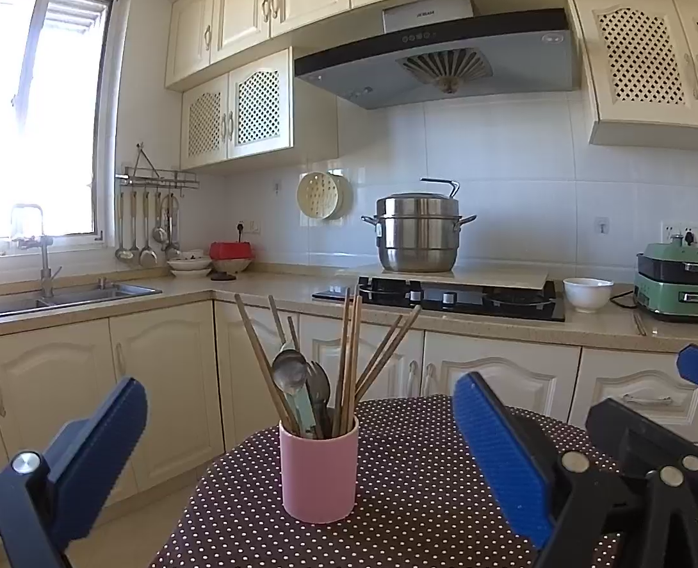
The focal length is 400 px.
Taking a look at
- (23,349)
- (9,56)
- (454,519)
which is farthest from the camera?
(9,56)

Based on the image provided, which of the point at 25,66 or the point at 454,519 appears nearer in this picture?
the point at 454,519

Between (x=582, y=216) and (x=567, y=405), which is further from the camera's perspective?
(x=582, y=216)

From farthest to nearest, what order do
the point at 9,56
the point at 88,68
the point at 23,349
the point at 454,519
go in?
the point at 88,68, the point at 9,56, the point at 23,349, the point at 454,519

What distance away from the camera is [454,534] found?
1.118ft

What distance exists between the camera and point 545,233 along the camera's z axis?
1329 mm

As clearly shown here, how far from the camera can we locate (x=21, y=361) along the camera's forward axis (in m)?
0.786

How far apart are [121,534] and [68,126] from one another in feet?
5.639

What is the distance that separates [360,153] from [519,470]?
5.625 feet

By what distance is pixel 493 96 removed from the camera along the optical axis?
1.348m

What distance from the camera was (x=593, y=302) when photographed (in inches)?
36.82

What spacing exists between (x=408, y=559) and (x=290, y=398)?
0.692 feet

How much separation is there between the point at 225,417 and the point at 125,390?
4.993 feet

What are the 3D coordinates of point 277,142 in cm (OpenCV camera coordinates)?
(-28.0, -57.1, 151.0)

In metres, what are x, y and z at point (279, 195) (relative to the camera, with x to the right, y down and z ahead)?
(-0.345, -0.443, 1.934)

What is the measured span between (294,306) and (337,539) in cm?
90.4

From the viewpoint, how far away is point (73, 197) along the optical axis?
143.9 cm

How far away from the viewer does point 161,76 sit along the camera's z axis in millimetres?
1655

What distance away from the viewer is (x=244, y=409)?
4.604 ft

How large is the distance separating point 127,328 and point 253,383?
19.16 inches

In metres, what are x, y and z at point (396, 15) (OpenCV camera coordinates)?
(0.191, -0.898, 1.111)

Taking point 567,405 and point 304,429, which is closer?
point 304,429

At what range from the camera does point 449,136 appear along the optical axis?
147.0 cm
